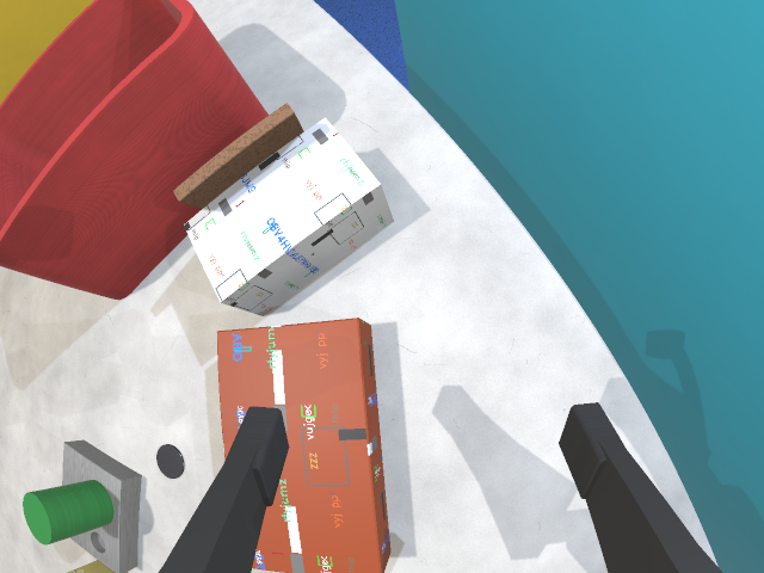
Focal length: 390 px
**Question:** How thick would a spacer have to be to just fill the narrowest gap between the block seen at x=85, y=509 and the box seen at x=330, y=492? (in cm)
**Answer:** 10

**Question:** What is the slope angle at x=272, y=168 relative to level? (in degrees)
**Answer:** 0

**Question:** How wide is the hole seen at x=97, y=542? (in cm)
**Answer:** 2

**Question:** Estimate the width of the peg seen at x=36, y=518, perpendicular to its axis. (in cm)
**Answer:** 4

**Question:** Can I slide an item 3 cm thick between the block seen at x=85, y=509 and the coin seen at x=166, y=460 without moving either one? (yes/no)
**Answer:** No.

